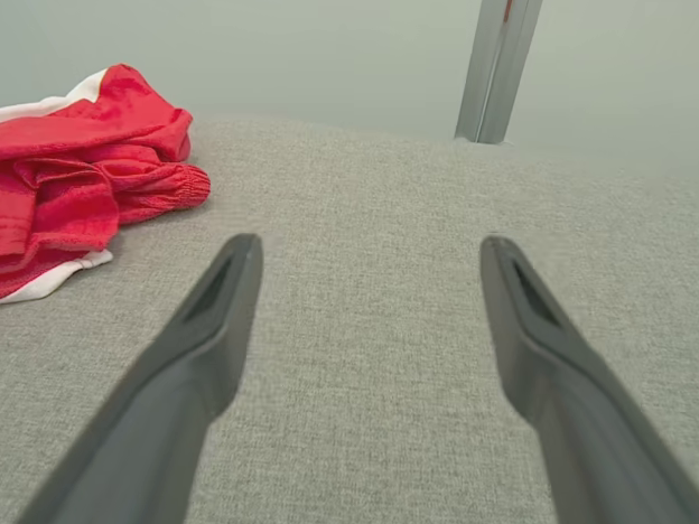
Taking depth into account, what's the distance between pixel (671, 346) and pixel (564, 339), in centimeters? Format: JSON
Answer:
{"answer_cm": 23.1}
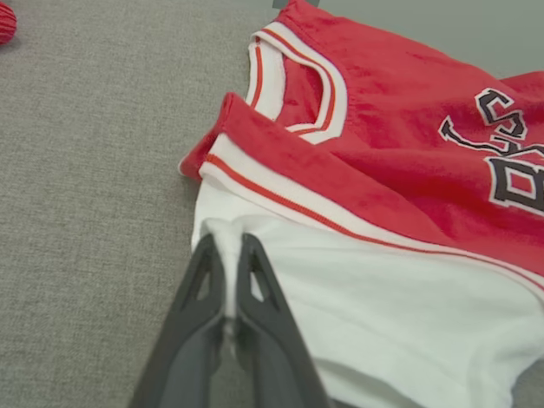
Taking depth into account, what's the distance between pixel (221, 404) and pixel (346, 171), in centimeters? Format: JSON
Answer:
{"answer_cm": 12.0}
